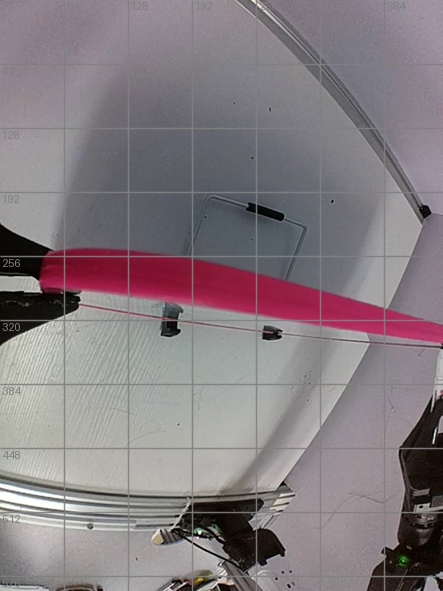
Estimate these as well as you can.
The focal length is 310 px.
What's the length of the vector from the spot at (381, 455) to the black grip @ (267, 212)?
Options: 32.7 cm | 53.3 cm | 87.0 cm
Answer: 53.3 cm
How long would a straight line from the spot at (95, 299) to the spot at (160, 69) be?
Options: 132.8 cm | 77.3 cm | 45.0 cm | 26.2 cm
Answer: 26.2 cm
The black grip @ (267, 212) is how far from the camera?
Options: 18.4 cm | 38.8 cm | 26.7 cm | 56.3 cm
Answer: 38.8 cm
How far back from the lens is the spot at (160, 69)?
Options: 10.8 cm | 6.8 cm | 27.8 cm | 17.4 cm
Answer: 27.8 cm
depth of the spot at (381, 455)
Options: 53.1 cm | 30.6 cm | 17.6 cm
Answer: 53.1 cm
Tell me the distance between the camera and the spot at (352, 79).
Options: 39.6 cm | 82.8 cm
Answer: 39.6 cm
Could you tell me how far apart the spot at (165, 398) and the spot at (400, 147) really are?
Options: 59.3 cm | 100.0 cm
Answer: 59.3 cm
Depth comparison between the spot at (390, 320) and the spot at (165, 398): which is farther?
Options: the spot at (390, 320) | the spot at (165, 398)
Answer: the spot at (165, 398)
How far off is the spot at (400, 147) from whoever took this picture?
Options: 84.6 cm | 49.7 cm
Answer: 49.7 cm
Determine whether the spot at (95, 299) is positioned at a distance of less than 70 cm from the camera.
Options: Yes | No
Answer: Yes
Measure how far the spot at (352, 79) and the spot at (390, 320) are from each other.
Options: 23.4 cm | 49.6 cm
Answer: 49.6 cm
